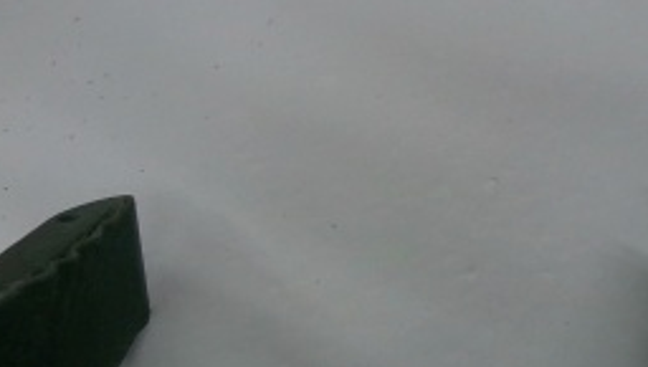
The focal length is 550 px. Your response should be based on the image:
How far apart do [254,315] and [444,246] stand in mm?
44

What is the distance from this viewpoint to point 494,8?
0.14 metres

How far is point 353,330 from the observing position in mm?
114

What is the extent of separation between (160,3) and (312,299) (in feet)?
0.30

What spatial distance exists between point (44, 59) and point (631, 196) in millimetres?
150

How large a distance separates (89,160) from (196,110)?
0.03m

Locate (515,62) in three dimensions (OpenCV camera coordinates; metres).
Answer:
(0.049, -0.031, 0.137)

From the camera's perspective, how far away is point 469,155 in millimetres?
128

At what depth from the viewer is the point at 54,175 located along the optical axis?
5.28 inches

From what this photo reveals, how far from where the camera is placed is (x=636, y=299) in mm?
112

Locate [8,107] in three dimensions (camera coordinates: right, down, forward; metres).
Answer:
(-0.079, -0.019, 0.143)

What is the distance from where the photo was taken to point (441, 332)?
0.11m

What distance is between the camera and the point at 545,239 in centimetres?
11.9

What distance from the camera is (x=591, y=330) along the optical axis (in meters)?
0.11

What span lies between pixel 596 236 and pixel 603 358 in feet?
0.09

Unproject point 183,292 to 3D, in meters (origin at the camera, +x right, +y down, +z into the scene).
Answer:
(-0.030, 0.023, 0.120)

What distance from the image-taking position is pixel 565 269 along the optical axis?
0.12 m

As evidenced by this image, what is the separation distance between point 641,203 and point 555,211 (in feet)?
0.07
